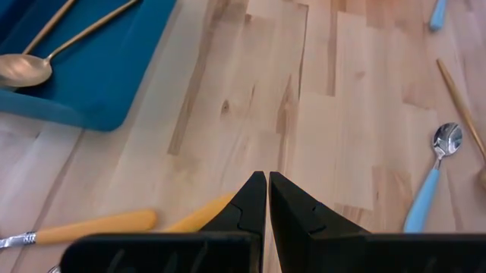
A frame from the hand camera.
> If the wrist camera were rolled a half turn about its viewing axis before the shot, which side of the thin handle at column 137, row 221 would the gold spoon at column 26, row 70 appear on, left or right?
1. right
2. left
1
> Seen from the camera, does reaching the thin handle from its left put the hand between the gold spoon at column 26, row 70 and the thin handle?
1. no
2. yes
2
